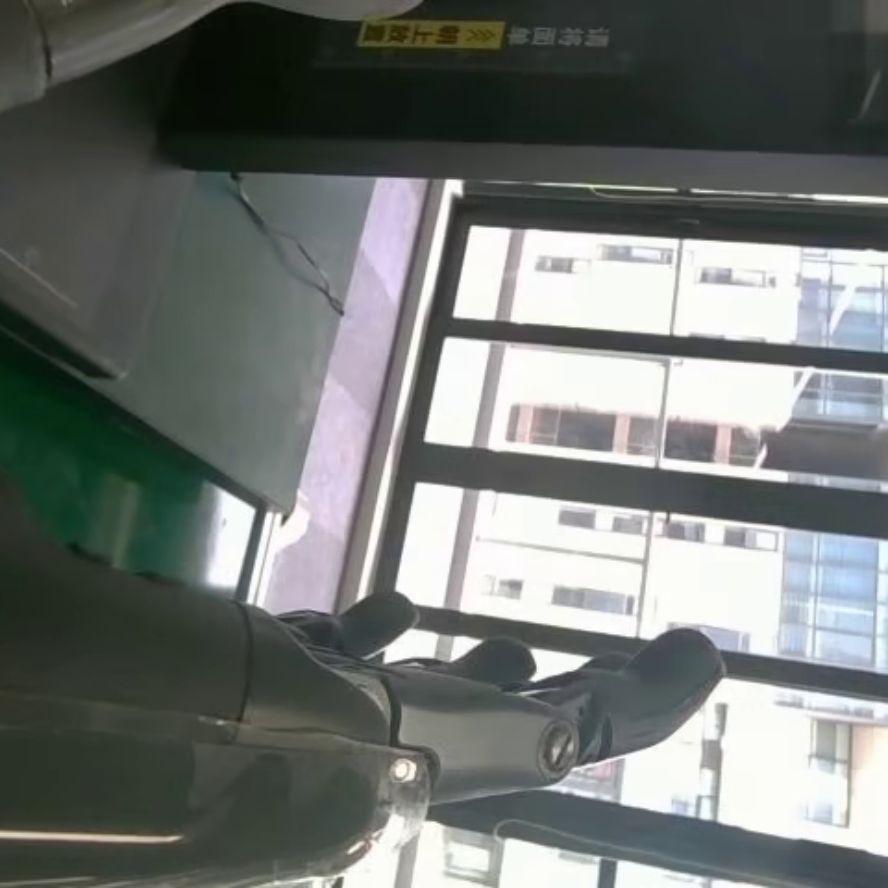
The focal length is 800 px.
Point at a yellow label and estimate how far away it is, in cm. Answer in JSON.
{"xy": [465, 37], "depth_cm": 47.7}
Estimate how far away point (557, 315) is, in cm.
343.1
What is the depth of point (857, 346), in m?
3.114
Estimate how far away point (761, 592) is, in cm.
287.6
